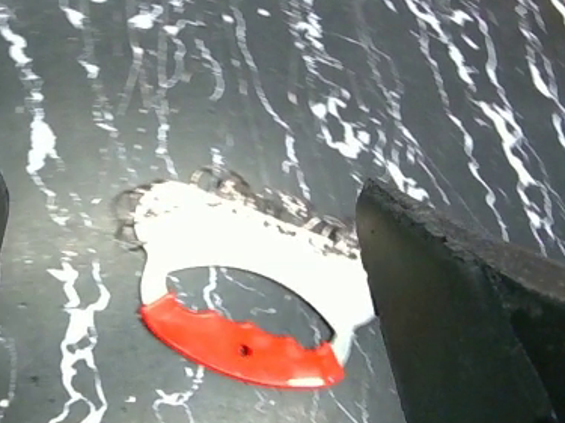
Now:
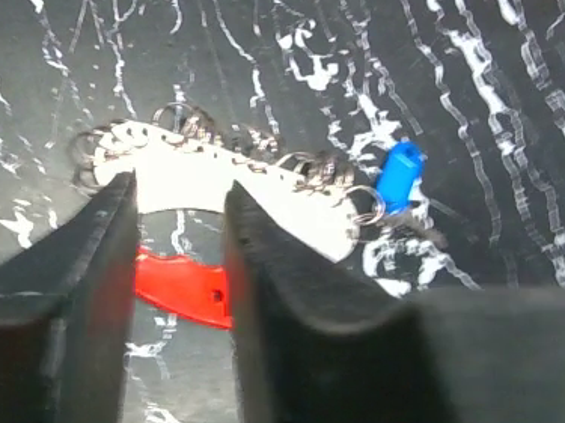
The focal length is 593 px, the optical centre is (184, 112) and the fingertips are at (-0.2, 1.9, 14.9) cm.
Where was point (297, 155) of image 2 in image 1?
[326, 220]
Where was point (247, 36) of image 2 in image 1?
[283, 104]
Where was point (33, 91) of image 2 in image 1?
[85, 150]
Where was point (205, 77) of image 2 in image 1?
[242, 142]
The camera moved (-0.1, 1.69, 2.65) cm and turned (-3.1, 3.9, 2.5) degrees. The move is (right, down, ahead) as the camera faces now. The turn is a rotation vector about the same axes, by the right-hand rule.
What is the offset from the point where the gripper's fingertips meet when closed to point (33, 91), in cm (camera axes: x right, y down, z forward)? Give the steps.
In image 1: (85, 150)
Lens distortion: small
Corrected for the turn = (85, 150) rotated by (3.1, -3.9, -2.5) degrees = (44, 123)
Shift in y = 123 − 91 = 32 px
Pixels from centre = 123 − 112 = 11 px
Depth = (focal length × move down − pixels from centre × move ahead) / shift = (593 × 1.69 − 11 × 2.65) / 32 = (1002.17 − 29.15) / 32 = 973.02 / 32 = 30.4 cm
Right of the camera = (x − centre x) × depth / focal length = (33 − 184) × 30.4 / 593 = -7.7 cm
Down from the camera = (y − centre y) × depth / focal length = (91 − 112) × 30.4 / 593 = -1.1 cm
From the fingertips = (right, down, depth) − fingertips = (-7.7, -1.1, 30.4) − (-0.2, 1.9, 14.9) = (-7.5, -3.0, 15.5) cm
Would closing now pinch that exact spot? no
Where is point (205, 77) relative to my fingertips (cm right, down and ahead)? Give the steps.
In image 1: (242, 142)
Lens distortion: small
Corrected for the turn = (242, 142) rotated by (3.1, -3.9, -2.5) degrees = (202, 108)
Shift in y = 108 − 77 = 31 px
Pixels from centre = 108 − 112 = -4 px
Depth = (focal length × move down − pixels from centre × move ahead) / shift = (593 × 1.69 − (-4) × 2.65) / 31 = (1002.17 − (-10.6)) / 31 = 1012.77 / 31 = 32.7 cm
Right of the camera = (x − centre x) × depth / focal length = (205 − 184) × 32.7 / 593 = 1.2 cm
Down from the camera = (y − centre y) × depth / focal length = (77 − 112) × 32.7 / 593 = -1.9 cm
From the fingertips = (right, down, depth) − fingertips = (1.2, -1.9, 32.7) − (-0.2, 1.9, 14.9) = (1.4, -3.8, 17.8) cm
Would closing now pinch that exact spot? no
